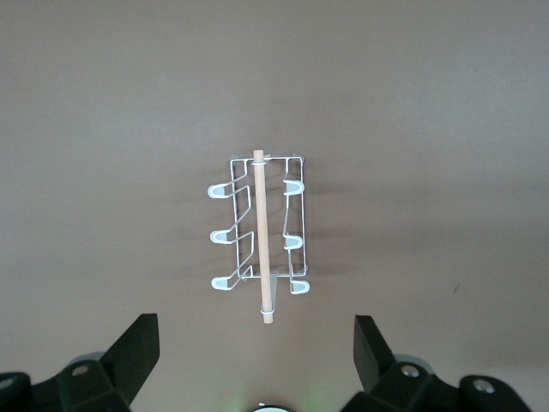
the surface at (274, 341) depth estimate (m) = 0.680
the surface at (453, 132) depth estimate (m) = 0.600
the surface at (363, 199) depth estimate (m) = 0.625
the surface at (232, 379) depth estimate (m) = 0.698
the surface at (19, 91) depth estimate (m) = 0.613
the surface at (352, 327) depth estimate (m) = 0.669
